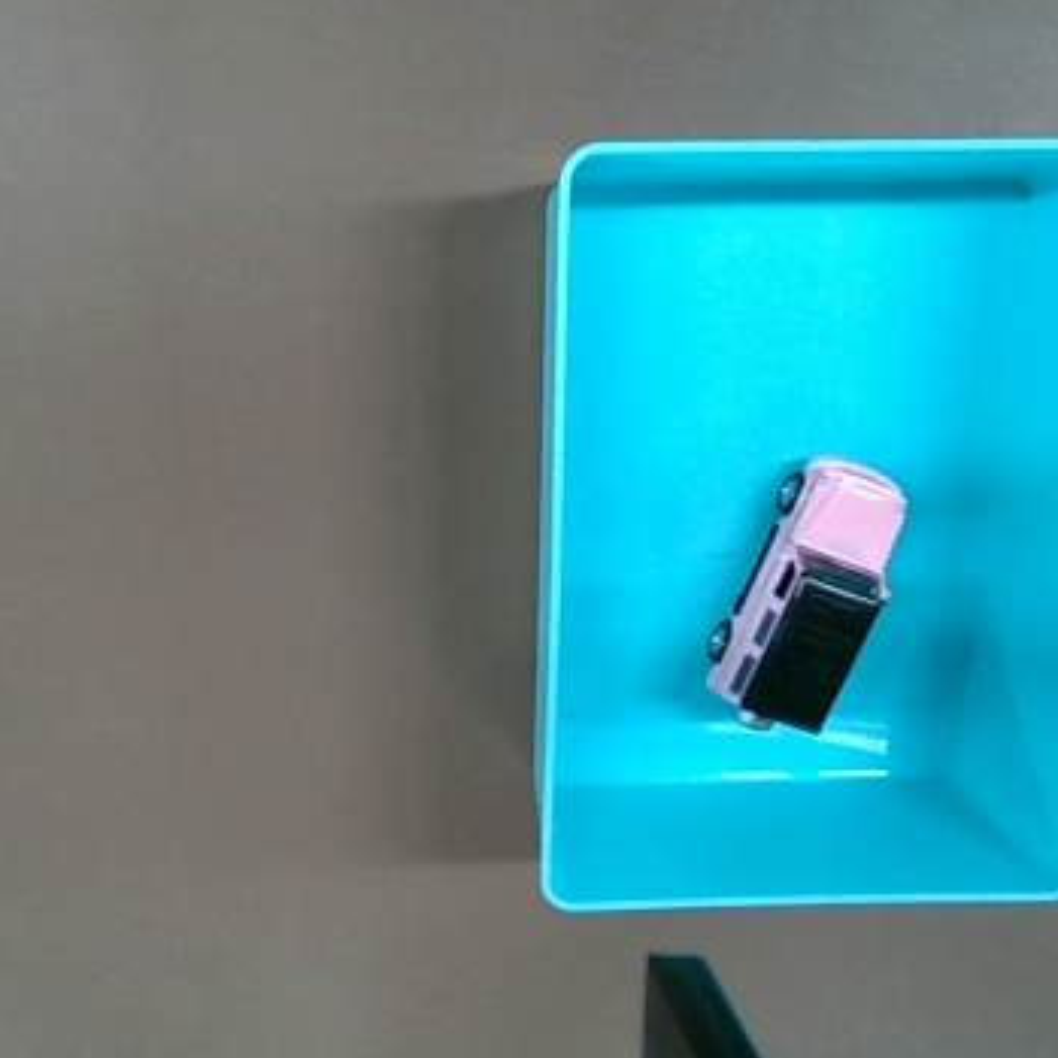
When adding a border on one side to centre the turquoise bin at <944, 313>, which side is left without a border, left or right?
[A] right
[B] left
B
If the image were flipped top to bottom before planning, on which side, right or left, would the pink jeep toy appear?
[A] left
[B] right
B
